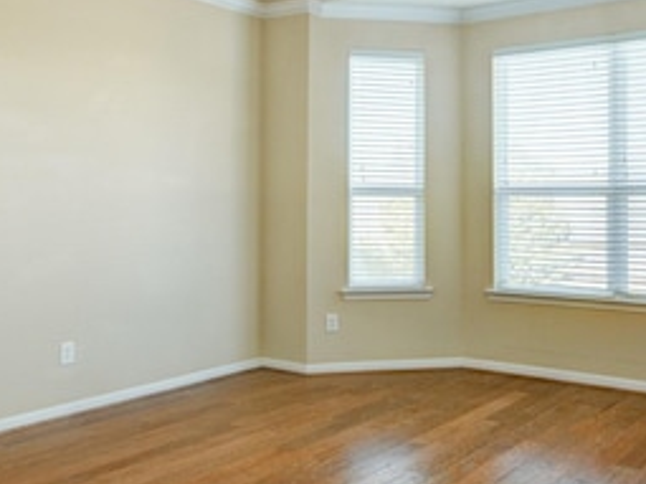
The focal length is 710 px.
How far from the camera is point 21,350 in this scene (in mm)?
4313

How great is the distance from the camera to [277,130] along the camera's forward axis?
5374 mm

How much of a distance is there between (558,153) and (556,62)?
2.14 ft

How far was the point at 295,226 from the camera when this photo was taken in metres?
5.28

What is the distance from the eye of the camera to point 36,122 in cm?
429

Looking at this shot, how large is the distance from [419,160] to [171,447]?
2.62m

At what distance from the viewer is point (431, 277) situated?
5.29 metres

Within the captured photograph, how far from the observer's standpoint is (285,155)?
533 cm

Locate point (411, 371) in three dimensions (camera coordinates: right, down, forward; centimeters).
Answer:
(69, 94, 527)

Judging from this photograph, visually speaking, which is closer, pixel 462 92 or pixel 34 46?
pixel 34 46

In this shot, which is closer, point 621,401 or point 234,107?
point 621,401

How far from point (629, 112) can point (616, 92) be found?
0.17 m

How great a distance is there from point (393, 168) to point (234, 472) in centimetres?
260

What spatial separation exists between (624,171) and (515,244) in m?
0.97

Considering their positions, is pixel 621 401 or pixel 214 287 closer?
pixel 621 401

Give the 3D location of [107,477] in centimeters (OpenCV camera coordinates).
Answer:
(-94, 106, 351)

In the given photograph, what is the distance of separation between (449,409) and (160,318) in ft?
6.56

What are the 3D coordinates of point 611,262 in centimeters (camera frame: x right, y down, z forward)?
(198, 14, 460)

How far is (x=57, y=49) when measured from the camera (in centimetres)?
435

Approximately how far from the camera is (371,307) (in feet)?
17.3

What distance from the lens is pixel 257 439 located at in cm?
392
